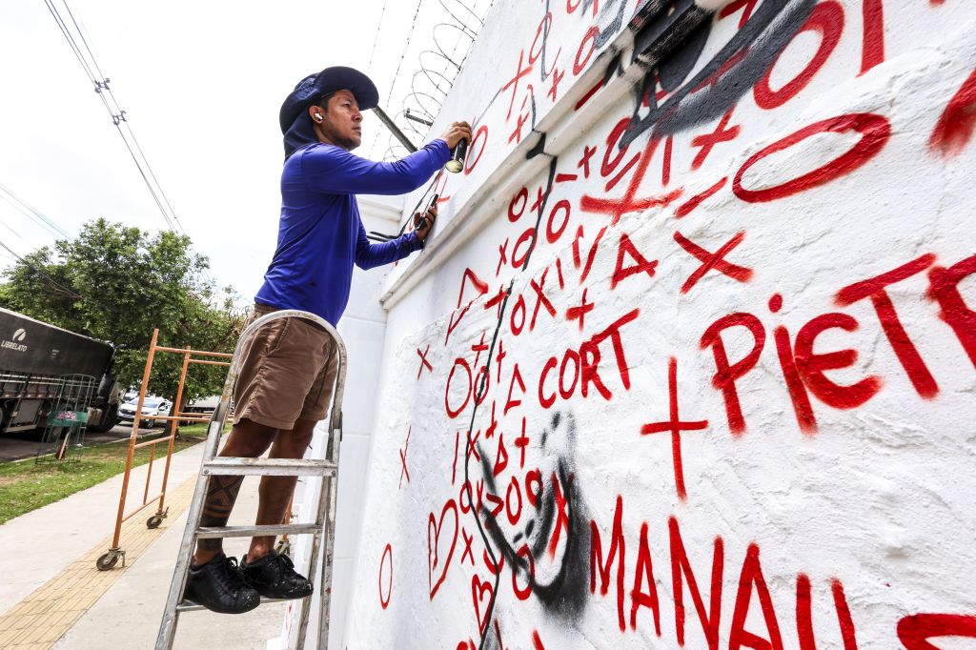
Question: What's the distance from my viewpoint to point <828, 158> in mm?
Answer: Looks like 852 mm.

Question: Point <687, 304> and the black sneaker at <220, 586>: which is further from the camera?
Answer: The farther one is the black sneaker at <220, 586>.

Question: What's the distance to the man on ladder from the camera position in mm?
Answer: The man on ladder sits about 1831 mm away.

Question: What depth would a depth sensor at the camera report for the blue long-sleeve shirt in mm?
Answer: That's 2028 mm.

Question: Camera-to-point <911, 351> range in mm?
Answer: Its depth is about 751 mm.

